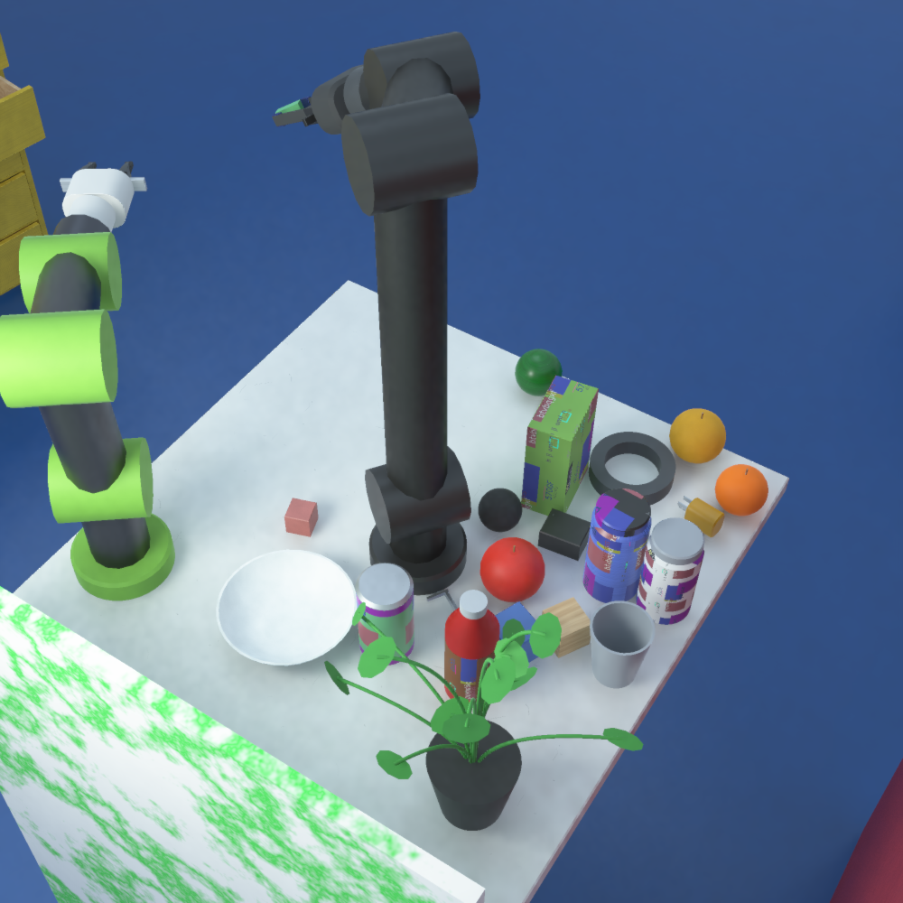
Please determine how far apart the bowl at pixel (286, 607) and the cup at pixel (619, 637) are. Answer in meters.

roughly 0.41 metres

From this vantage point, how far off is the bowl at pixel (286, 607)? Answer in meters.

roughly 1.60 metres

The spot at pixel (572, 503) is how far from the camera? Answer in meters.

roughly 1.72 metres

